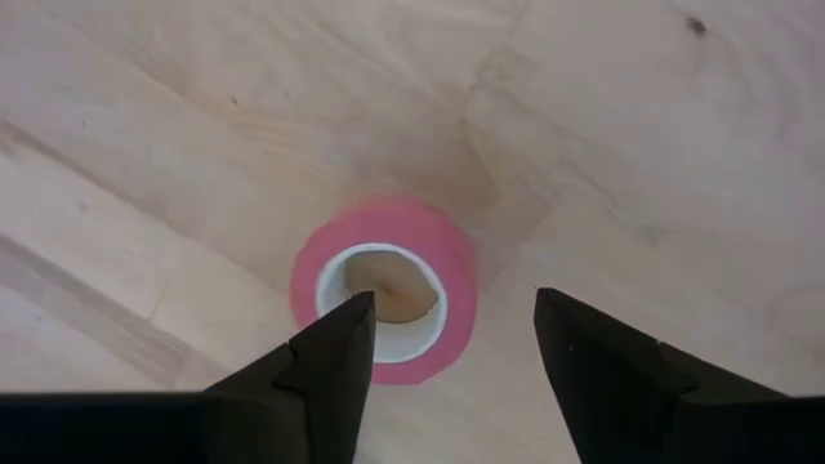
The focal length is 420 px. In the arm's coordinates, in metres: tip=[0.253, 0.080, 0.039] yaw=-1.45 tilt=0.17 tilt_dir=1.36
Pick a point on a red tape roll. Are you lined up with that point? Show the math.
Red tape roll: pixel (384, 290)
Spot straight below the gripper: (460, 271)
Offset right in the picture ≈ -0.030 m
Offset up in the picture ≈ -0.020 m
Picture right, in the arm's axes = (cos(yaw), sin(yaw)) = (cos(-1.45), sin(-1.45)) = (0.121, -0.993)
Picture up, in the arm's axes = (-sin(yaw), cos(yaw)) = (0.993, 0.121)
Move = offset right × picture right + offset up × picture up = -0.030 × (0.121, -0.993) + (-0.020) × (0.993, 0.121) = (-0.023, 0.027) m
New position = tip + move = (0.253, 0.080) + (-0.023, 0.027) = (0.230, 0.107) m
Distance to move = √((-0.023)² + 0.027²) = 0.035 m
Lined up (within 0.02 m)? 0.035 ≥ 0.02, so no
